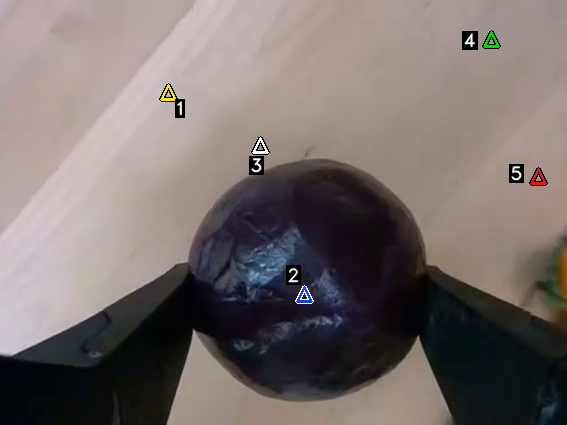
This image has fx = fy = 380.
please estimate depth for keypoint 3 Estimated at 16.3 centimeters.
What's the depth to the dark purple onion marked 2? Maybe 8.8 centimeters.
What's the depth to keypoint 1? Close to 15.3 centimeters.
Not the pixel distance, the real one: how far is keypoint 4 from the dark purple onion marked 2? Looks like 15.0 centimeters.
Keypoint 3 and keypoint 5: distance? Just about 13.5 centimeters.
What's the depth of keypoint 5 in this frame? Around 18.5 centimeters.
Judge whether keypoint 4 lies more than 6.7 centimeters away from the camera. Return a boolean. True
